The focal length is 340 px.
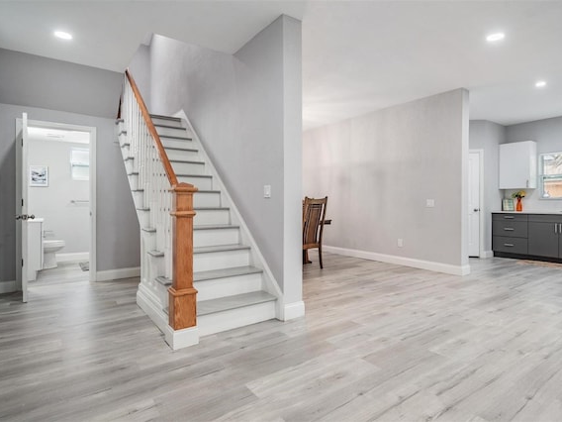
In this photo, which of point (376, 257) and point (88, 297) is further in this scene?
point (376, 257)

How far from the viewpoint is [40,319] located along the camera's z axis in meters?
3.08

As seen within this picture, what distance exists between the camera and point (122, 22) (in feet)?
10.2

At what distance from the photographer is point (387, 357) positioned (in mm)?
2239

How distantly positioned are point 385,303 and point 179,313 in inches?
79.4

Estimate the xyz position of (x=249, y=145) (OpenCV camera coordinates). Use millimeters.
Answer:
(-314, -668, 3496)

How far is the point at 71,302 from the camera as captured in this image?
141 inches

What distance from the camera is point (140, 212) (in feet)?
12.0

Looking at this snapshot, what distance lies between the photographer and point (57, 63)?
3928 mm

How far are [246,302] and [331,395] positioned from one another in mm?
1237

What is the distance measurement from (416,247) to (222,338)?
3.72 m

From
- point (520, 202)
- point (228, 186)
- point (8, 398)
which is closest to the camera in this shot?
point (8, 398)

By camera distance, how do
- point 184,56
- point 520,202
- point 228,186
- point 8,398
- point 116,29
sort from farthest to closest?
point 520,202
point 184,56
point 228,186
point 116,29
point 8,398

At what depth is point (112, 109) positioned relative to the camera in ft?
15.1

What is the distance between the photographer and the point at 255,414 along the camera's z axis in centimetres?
166

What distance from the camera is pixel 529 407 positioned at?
1.66 metres

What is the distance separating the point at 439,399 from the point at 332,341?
883 millimetres

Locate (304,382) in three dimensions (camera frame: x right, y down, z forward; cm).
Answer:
(13, 97, 194)

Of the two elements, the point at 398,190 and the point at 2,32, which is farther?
the point at 398,190

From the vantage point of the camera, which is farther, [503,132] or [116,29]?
[503,132]

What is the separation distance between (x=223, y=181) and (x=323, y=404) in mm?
2915

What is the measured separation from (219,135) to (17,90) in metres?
2.26

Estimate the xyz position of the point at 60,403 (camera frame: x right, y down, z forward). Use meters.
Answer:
(-1.12, 0.98, 1.79)
